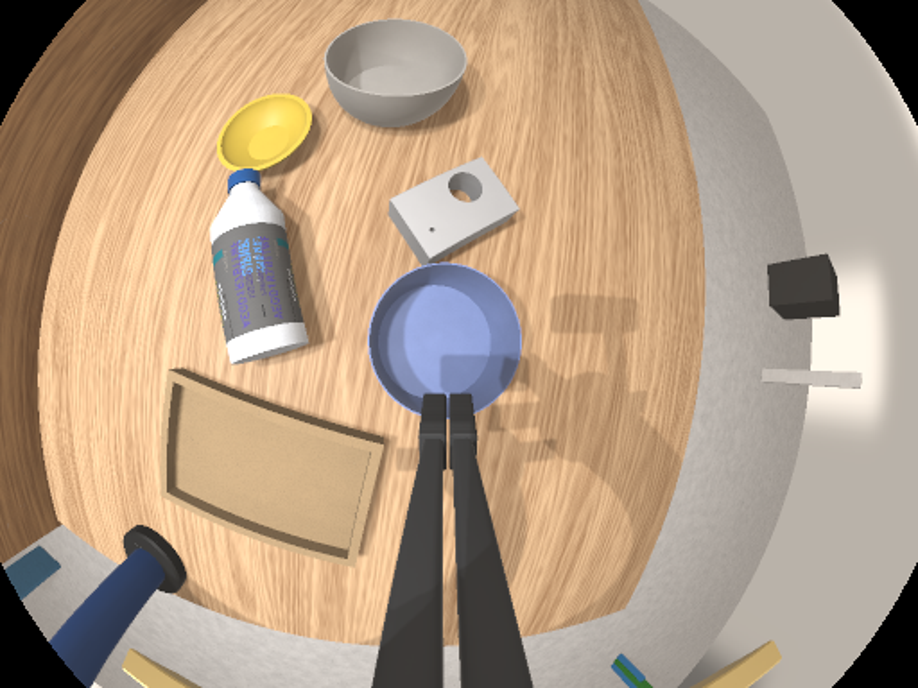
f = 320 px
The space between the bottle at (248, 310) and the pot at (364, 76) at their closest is 0.098 m.
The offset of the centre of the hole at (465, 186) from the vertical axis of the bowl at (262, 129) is 0.204 m.
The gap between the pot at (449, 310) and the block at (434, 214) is 0.009 m.
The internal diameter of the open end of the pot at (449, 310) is 0.109 m.
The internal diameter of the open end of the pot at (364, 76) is 0.130 m.
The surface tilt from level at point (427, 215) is 0°.
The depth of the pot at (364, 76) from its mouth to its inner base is 0.061 m.
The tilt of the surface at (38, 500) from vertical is 0°.
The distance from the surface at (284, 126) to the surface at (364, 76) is 0.107 m.
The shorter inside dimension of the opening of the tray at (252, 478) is 0.112 m.
